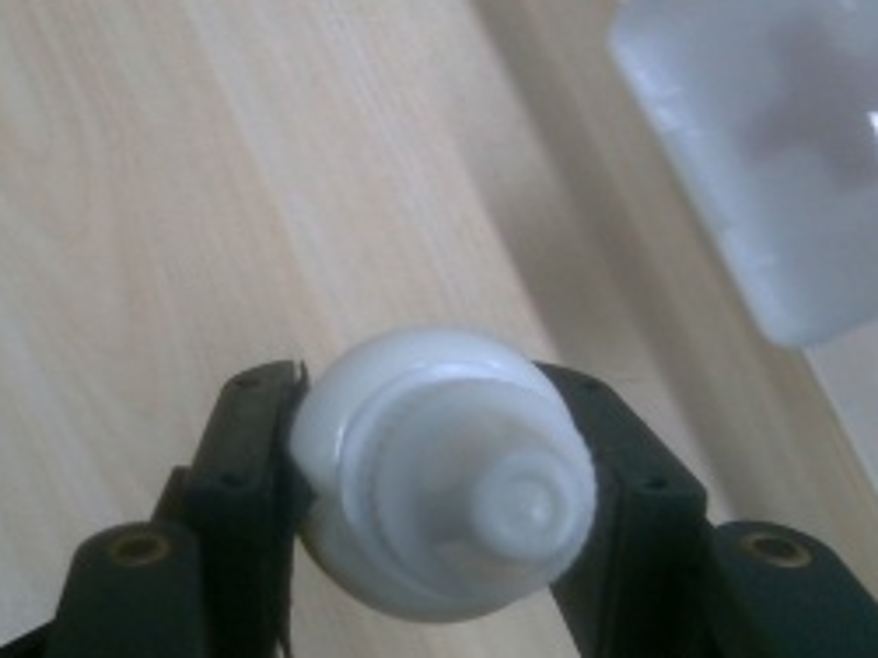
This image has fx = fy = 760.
**is the small white bottle thinner than 1.4 cm across
Reply YES or NO.**
NO

